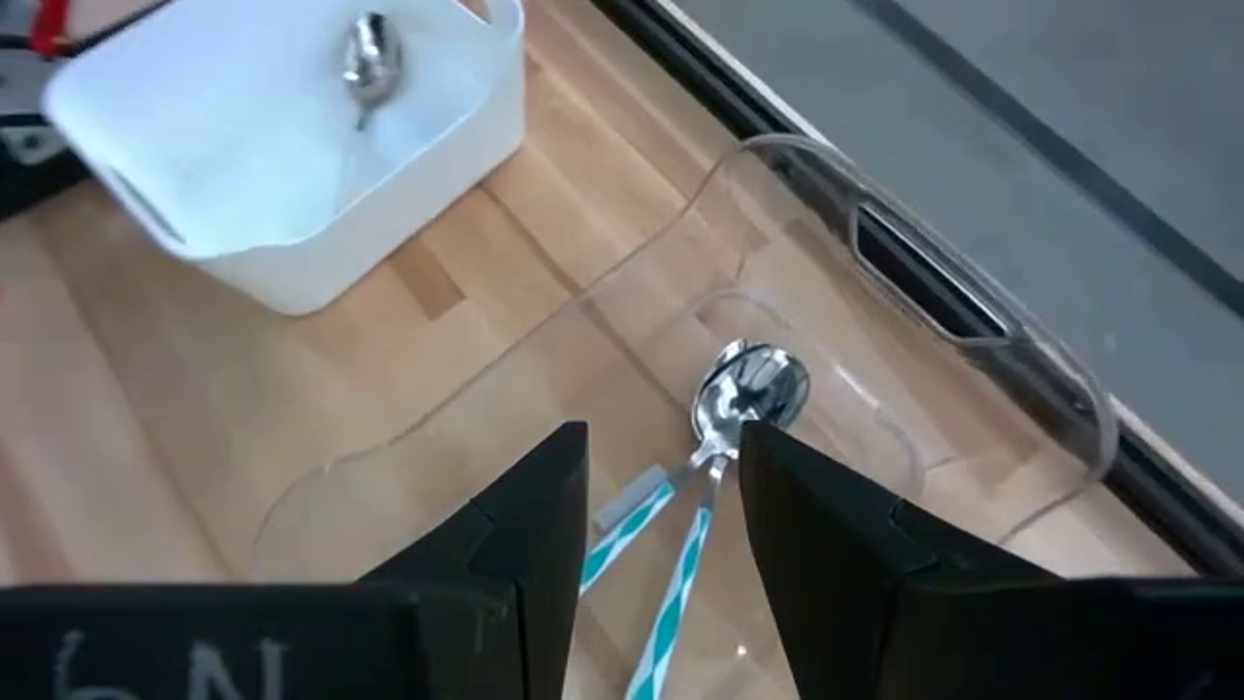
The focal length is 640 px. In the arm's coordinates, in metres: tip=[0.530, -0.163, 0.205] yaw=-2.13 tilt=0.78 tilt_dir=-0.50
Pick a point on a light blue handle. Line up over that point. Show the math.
Light blue handle: at (607, 551)
Where the gripper would land: (663, 561)
Error right in the picture ≈ -0.026 m
Error up in the picture ≈ 0.004 m
Picture right, in the arm's axes = (cos(yaw), sin(yaw)) = (cos(-2.13), sin(-2.13)) = (-0.531, -0.848)
Picture up, in the arm's axes = (-sin(yaw), cos(yaw)) = (0.848, -0.531)
Move = error right × picture right + error up × picture up = -0.026 × (-0.531, -0.848) + 0.004 × (0.848, -0.531) = (0.017, 0.020) m
Goal = tip + move = (0.530, -0.163) + (0.017, 0.020) = (0.547, -0.143) m
Distance to move = √(0.017² + 0.020²) = 0.026 m
Lined up before the move (within 0.02 m)? 0.026 ≥ 0.02, so no
